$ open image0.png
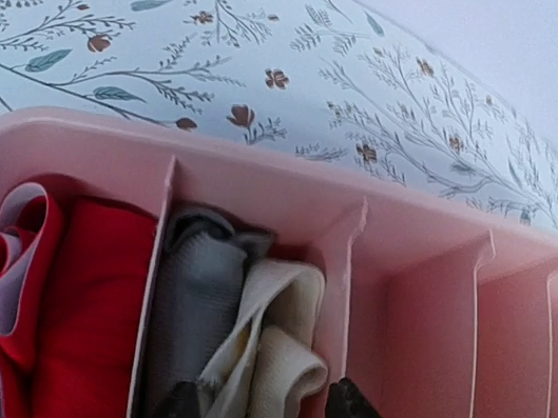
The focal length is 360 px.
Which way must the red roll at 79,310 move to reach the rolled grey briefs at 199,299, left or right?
right
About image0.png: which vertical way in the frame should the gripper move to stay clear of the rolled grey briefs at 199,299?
down
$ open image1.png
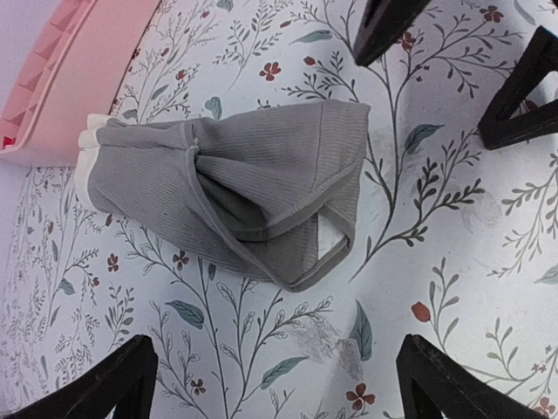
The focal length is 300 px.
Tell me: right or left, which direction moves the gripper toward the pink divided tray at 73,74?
left
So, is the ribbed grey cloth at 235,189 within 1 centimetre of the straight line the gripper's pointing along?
no
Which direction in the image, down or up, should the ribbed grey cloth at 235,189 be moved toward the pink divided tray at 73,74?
up
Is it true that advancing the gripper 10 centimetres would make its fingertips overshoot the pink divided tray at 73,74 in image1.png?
no
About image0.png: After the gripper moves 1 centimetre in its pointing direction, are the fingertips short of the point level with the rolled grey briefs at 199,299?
yes
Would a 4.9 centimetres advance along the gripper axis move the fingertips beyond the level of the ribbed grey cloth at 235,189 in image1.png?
no
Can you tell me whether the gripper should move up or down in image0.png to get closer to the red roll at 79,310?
up
